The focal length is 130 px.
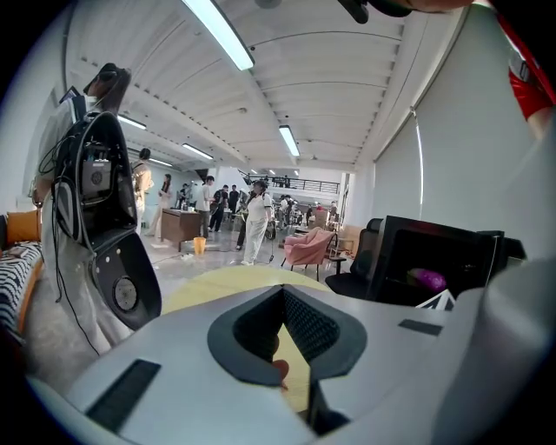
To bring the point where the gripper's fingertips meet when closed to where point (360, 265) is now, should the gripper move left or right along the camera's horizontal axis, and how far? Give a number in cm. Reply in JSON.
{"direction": "right", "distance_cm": 93.2}

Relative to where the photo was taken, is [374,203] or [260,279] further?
[374,203]

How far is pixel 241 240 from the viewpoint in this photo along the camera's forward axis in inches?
115.25

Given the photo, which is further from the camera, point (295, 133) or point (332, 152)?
point (332, 152)

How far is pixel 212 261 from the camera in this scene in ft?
6.898

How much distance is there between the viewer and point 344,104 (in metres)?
1.546

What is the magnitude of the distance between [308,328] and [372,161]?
3539 mm

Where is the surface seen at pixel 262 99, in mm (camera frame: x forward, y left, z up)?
(1648, 269, 1930)

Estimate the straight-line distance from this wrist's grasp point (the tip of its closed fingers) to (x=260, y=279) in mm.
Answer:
478

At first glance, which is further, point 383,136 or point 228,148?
point 228,148

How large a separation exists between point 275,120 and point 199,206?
262.6 centimetres

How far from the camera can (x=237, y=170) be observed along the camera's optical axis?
4606 mm

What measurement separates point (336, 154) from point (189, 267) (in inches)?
163.25

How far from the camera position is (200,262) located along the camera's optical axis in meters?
1.930

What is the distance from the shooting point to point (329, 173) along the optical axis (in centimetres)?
431.9

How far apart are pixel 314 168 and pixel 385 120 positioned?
2532 millimetres

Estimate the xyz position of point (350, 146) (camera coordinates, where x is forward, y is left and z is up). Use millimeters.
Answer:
(2683, -1693, 1773)

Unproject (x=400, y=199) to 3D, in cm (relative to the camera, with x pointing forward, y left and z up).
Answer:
(138.2, -162.3, 28.2)

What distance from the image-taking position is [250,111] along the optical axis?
81.34 inches

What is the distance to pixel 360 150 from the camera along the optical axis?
2.744 m

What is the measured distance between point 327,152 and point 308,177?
1.375 m

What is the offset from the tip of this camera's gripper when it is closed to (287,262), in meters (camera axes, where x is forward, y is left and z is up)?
(2.445, -0.141, -0.798)

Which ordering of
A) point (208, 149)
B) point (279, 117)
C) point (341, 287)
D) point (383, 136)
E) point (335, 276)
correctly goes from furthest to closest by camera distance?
point (208, 149)
point (279, 117)
point (383, 136)
point (335, 276)
point (341, 287)

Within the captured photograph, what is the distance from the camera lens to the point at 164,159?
155.25 inches

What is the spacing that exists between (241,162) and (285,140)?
2446 mm

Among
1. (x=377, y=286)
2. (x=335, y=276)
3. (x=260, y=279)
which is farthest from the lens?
(x=335, y=276)

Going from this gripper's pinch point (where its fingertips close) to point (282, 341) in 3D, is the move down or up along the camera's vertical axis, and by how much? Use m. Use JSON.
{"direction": "down", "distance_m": 0.241}
